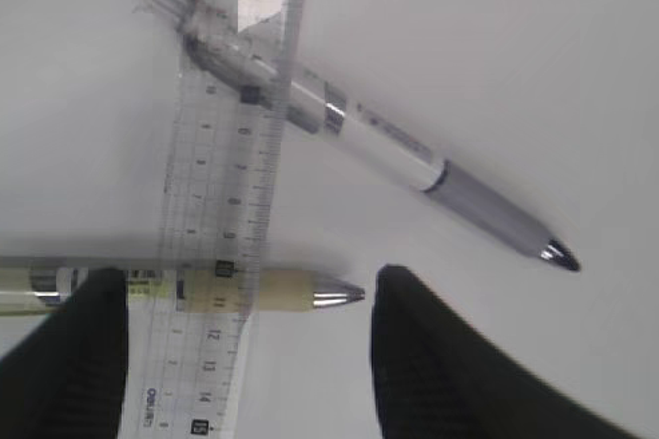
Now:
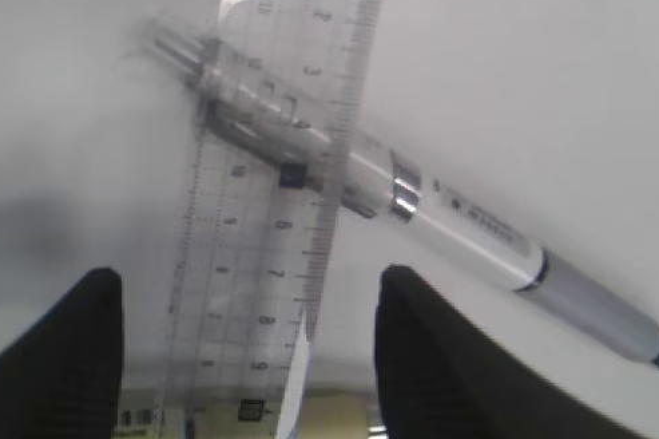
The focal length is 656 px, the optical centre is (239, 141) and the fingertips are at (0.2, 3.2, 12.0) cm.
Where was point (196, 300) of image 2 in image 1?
[182, 184]
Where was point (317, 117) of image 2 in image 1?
[266, 53]
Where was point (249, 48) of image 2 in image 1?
[216, 3]
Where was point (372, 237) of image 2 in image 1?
[314, 148]
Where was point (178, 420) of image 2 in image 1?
[172, 277]
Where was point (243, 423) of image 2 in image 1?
[219, 278]
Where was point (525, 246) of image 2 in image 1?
[429, 156]
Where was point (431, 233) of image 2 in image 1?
[355, 145]
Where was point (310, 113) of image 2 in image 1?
[261, 50]
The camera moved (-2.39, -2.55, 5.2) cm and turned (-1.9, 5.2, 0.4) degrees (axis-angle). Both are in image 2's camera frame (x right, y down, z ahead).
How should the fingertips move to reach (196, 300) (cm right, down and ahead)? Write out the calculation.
Match in image 1: (182, 184)
Lens distortion: small
Without the rotation = (182, 184) rotated by (1.9, -5.2, -0.4) degrees = (122, 163)
Disparity in y = 163 - 300 = -137 px
Pixels from centre = 163 - 141 = 22 px
Depth = (focal length * move down - pixels from centre * move ahead) / disparity = (656 * (-2.55) - 22 * 5.2) / (-137) = (-1672.8 - 114.4) / (-137) = -1787.2 / (-137) = 13.0 cm
Right of the camera = (x - centre x) * depth / focal length = (196 - 239) * 13.0 / 656 = -0.9 cm
Down from the camera = (y - centre y) * depth / focal length = (300 - 141) * 13.0 / 656 = 3.2 cm
From the fingertips = (right, down, depth) - fingertips = (-0.9, 3.2, 13.0) - (0.2, 3.2, 12.0) = (-1.1, 0.0, 1.0) cm
Between the fingers? maybe
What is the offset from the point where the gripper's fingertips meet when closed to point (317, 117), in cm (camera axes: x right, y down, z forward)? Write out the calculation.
Match in image 1: (266, 53)
Lens distortion: small
Without the rotation = (266, 53) rotated by (1.9, -5.2, -0.4) degrees = (206, 31)
Disparity in x = 206 - 317 = -111 px
Pixels from centre = 206 - 239 = -33 px
Depth = (focal length * move right - pixels from centre * move ahead) / disparity = (656 * (-2.39) - (-33) * 5.2) / (-111) = (-1567.84 - (-171.6)) / (-111) = -1396.24 / (-111) = 12.6 cm
Right of the camera = (x - centre x) * depth / focal length = (317 - 239) * 12.6 / 656 = 1.5 cm
Down from the camera = (y - centre y) * depth / focal length = (117 - 141) * 12.6 / 656 = -0.5 cm
From the fingertips = (right, down, depth) - fingertips = (1.5, -0.5, 12.6) - (0.2, 3.2, 12.0) = (1.3, -3.7, 0.6) cm
Between the fingers? no
